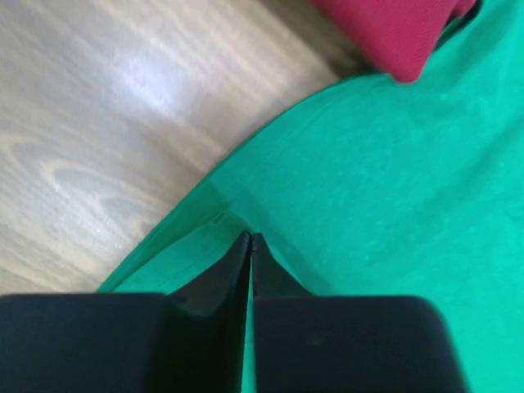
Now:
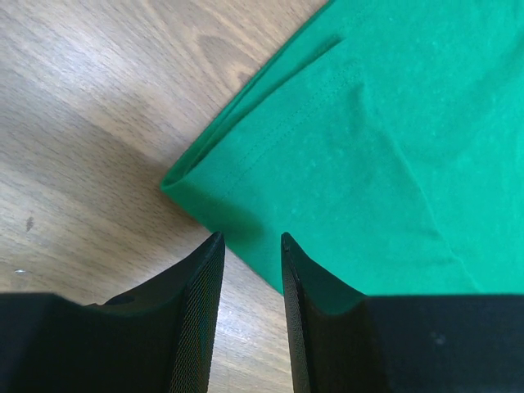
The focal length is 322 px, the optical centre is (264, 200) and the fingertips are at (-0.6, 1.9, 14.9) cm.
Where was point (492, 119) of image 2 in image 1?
[446, 240]
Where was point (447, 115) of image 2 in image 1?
[385, 238]
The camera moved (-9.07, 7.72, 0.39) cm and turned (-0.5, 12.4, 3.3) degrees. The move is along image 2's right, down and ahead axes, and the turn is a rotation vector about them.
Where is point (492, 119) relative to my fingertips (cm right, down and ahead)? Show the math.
Same point in image 1: (446, 240)
Lens distortion: small
With the camera's turn undone = (446, 240) rotated by (0.5, -12.4, -3.3) degrees = (365, 226)
Disparity in x = 365 - 492 = -127 px
Pixels from centre = 365 - 264 = 101 px
Depth = (focal length × move right - pixels from centre × move ahead) / disparity = (322 × (-9.07) - 101 × 0.39) / (-127) = (-2920.54 - 39.39) / (-127) = -2959.93 / (-127) = 23.3 cm
Right of the camera ≈ 16.8 cm
Down from the camera ≈ -5.9 cm
From the fingertips = (right, down, depth) - fingertips = (16.8, -5.9, 23.3) - (-0.6, 1.9, 14.9) = (17.4, -7.8, 8.4) cm
Between the fingers? no
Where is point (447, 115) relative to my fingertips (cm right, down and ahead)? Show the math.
Same point in image 1: (385, 238)
Lens distortion: small
With the camera's turn undone = (385, 238) rotated by (0.5, -12.4, -3.3) degrees = (312, 228)
Disparity in x = 312 - 447 = -135 px
Pixels from centre = 312 - 264 = 48 px
Depth = (focal length × move right - pixels from centre × move ahead) / disparity = (322 × (-9.07) - 48 × 0.39) / (-135) = (-2920.54 - 18.72) / (-135) = -2939.26 / (-135) = 21.8 cm
Right of the camera ≈ 12.6 cm
Down from the camera ≈ -5.9 cm
From the fingertips = (right, down, depth) - fingertips = (12.6, -5.9, 21.8) - (-0.6, 1.9, 14.9) = (13.2, -7.8, 6.9) cm
Between the fingers? no
